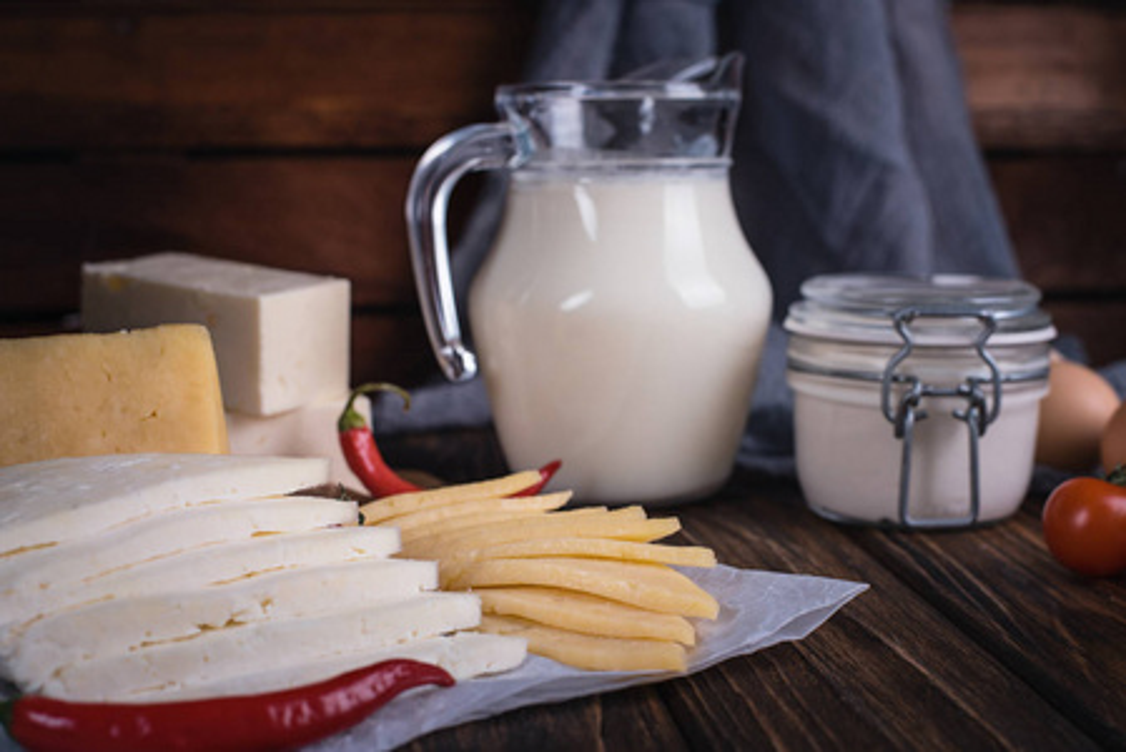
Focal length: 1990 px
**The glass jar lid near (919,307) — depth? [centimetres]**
Somewhere near 74.8 centimetres.

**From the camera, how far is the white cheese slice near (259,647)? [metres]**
Maybe 0.576 metres.

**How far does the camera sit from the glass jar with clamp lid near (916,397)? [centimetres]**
It's about 74.1 centimetres away.

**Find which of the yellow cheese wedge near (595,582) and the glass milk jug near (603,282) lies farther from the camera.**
I'd go with the glass milk jug.

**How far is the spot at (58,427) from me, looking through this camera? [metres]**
Estimated at 0.700 metres.

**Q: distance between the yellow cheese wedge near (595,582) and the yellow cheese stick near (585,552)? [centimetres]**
2.2 centimetres

